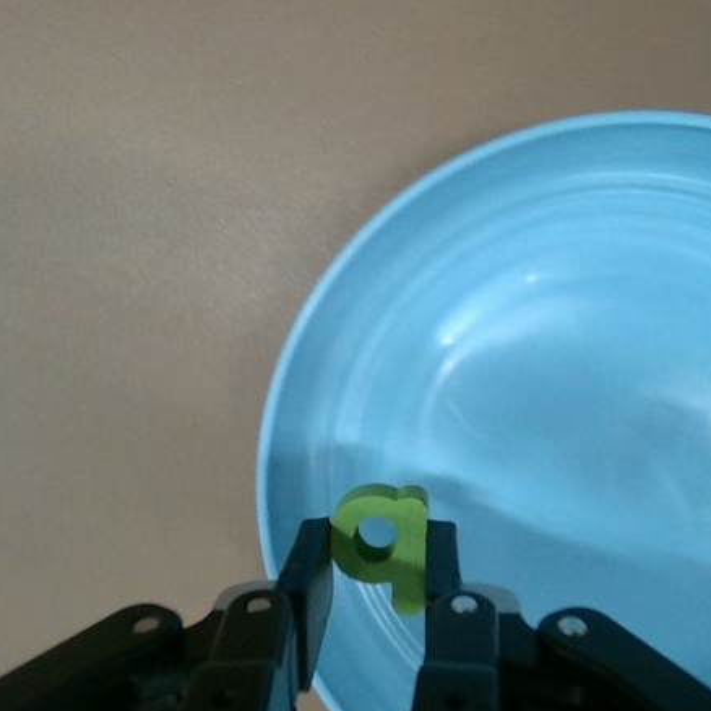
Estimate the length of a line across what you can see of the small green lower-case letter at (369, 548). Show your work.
Actual size ≈ 2.2 cm
Edges: (332, 547), (425, 550)
Apparent size = √((425 − 332)² + (550 − 547)²) = 93 px
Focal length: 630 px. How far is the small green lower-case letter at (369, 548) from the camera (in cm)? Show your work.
Distance from the camera = focal length × actual size ÷ apparent size = 630 × 2.2 ÷ 93 = 14.9 cm
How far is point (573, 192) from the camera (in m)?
0.175
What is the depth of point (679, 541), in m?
0.181
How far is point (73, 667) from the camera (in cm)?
9.8
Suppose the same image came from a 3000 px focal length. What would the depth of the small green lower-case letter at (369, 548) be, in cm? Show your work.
Distance from the camera = focal length × actual size ÷ apparent size = 3000 × 2.2 ÷ 93 = 71.0 cm
